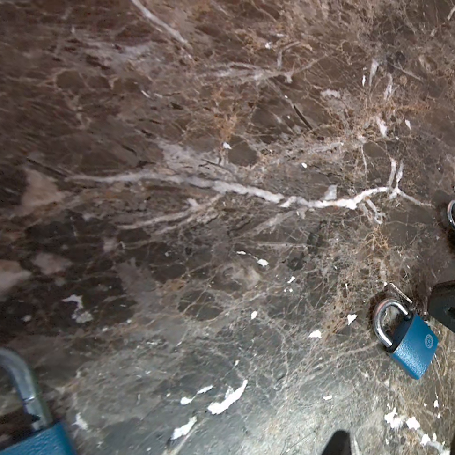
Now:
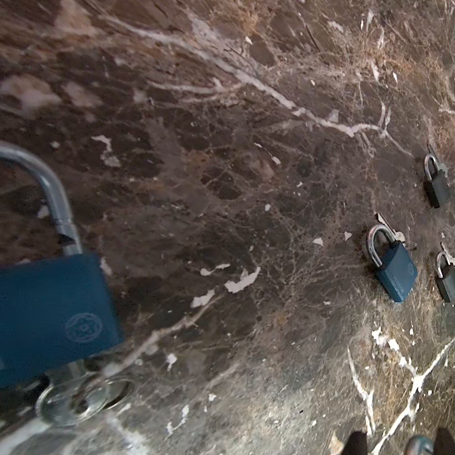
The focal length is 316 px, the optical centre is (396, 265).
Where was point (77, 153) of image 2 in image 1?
[48, 320]
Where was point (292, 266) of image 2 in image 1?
[284, 369]
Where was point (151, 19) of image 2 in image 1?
[119, 162]
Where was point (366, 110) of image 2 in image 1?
[371, 174]
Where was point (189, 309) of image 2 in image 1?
[169, 442]
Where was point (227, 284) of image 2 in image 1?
[210, 406]
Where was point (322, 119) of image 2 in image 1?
[316, 201]
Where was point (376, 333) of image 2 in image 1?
[390, 416]
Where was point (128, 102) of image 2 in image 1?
[99, 254]
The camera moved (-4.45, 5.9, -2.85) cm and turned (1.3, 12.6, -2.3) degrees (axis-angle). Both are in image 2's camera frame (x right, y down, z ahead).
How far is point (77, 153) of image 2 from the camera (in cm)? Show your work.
In image 1: (48, 320)
Lens distortion: small, but non-square pixels can throw off triangulation
Estimated depth ≈ 12.5 cm
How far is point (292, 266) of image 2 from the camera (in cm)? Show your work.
In image 1: (284, 369)
Lens distortion: small, but non-square pixels can throw off triangulation
Estimated depth ≈ 19.9 cm
